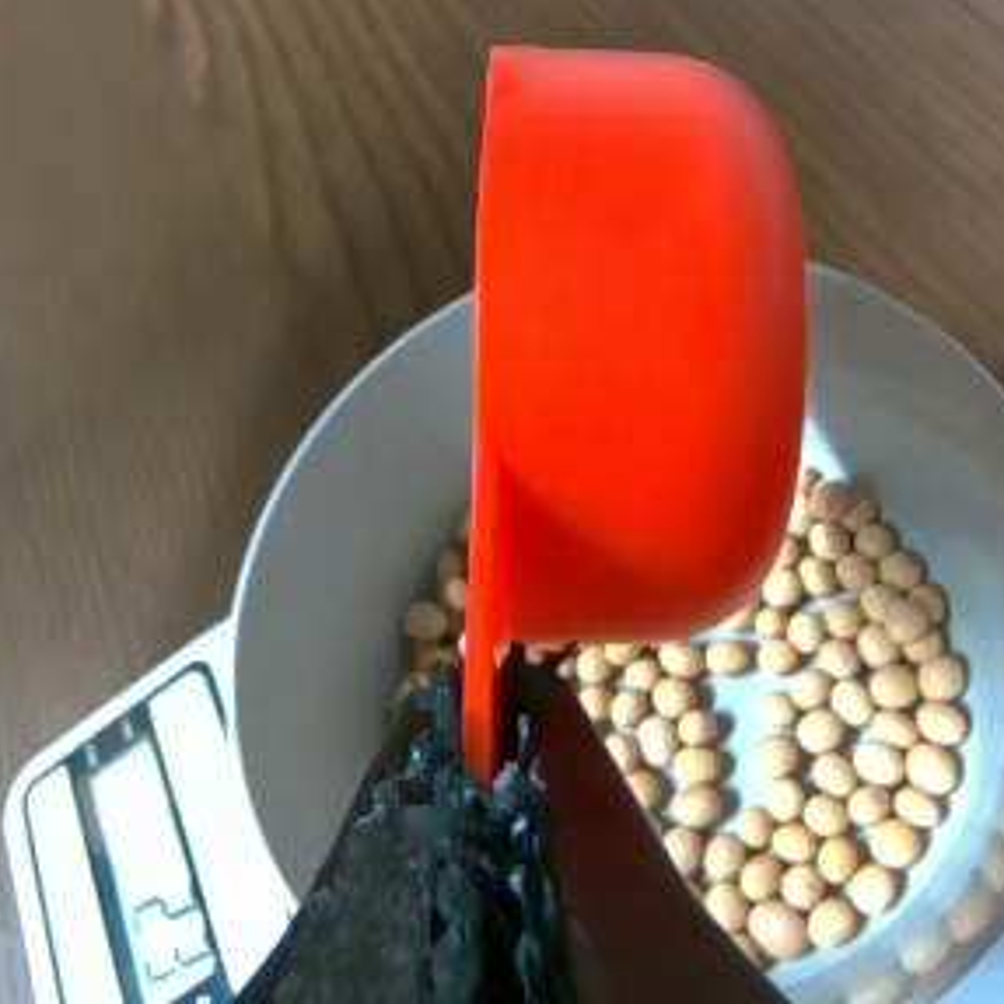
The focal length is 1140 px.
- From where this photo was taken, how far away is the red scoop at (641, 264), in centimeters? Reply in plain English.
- In camera coordinates, the red scoop at (641, 264) has a depth of 9.6 centimeters.
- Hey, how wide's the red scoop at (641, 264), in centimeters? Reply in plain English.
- The real width of the red scoop at (641, 264) is roughly 2.8 centimeters.
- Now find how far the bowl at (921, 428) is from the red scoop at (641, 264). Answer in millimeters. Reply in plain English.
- The distance of the red scoop at (641, 264) from the bowl at (921, 428) is about 95 millimeters.
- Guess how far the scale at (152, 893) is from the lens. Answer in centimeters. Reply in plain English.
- From the viewpoint of this photo, the scale at (152, 893) is 22.9 centimeters away.
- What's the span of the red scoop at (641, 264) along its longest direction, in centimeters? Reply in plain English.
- Taking its longest dimension, the red scoop at (641, 264) measures about 5.6 centimeters.
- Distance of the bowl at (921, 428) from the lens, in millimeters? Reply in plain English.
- The bowl at (921, 428) sits 171 millimeters from the camera.
